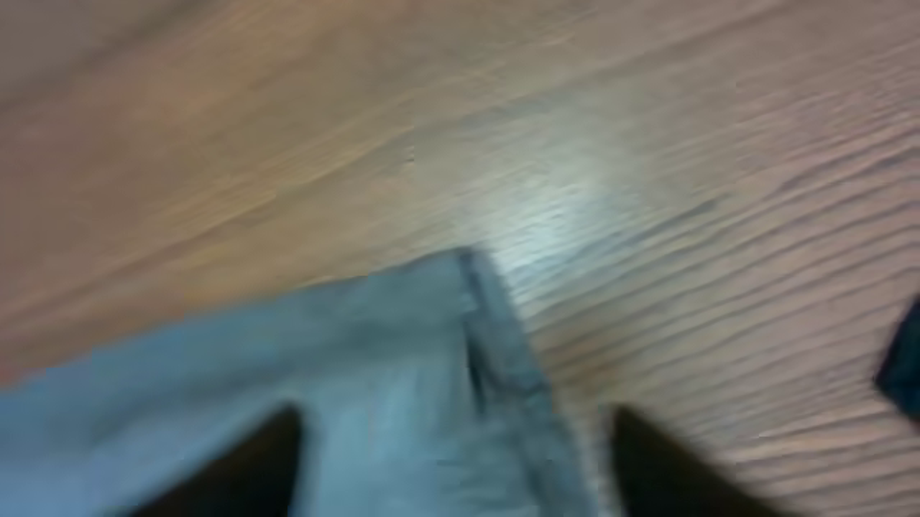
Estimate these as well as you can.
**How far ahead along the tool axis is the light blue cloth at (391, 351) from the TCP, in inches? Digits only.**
6.3

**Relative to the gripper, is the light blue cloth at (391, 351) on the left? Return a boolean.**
true

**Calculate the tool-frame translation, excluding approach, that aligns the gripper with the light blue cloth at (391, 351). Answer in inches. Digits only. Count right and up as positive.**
-1.6, -3.8

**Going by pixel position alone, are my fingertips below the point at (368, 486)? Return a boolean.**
false

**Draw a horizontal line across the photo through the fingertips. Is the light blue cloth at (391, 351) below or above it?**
above

